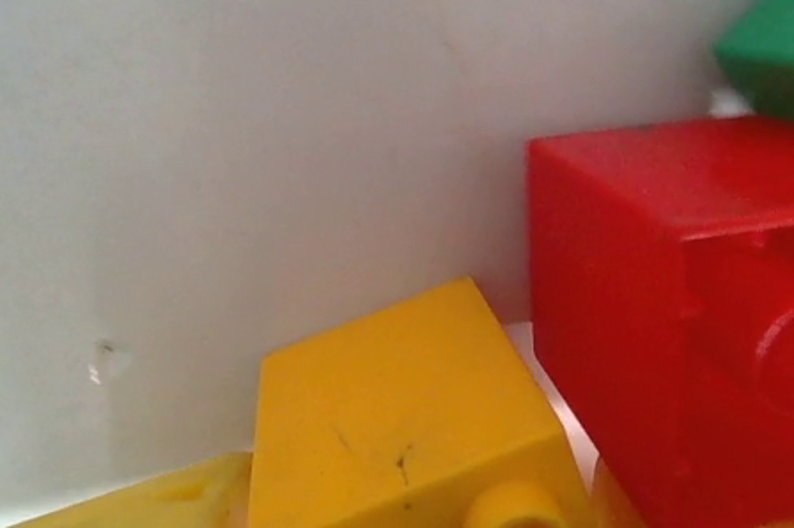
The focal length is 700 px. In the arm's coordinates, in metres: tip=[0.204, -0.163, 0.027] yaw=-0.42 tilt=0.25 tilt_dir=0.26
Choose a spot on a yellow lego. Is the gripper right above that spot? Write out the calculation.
Yellow lego: at (422, 523)
Where the gripper would land: (428, 488)
Offset right in the image ≈ -0.006 m
Offset up in the image ≈ 0.015 m, ignoring height (the point only appears below the landing spot because of the viewpoint)
Image right, in the arm's axes = (cos(yaw), sin(yaw)) = (cos(-0.42), sin(-0.42)) = (0.913, -0.408)
Image up, in the arm's axes = (-sin(yaw), cos(yaw)) = (0.408, 0.913)
Move = offset right × image right + offset up × image up = -0.006 × (0.913, -0.408) + 0.015 × (0.408, 0.913) = (0.001, 0.016) m
Goal = tip + move = (0.204, -0.163) + (0.001, 0.016) = (0.205, -0.147) m
Length of the move = √(0.001² + 0.016²) = 0.016 m
Lined up (within 0.02 m)? 0.016 < 0.02, so yes
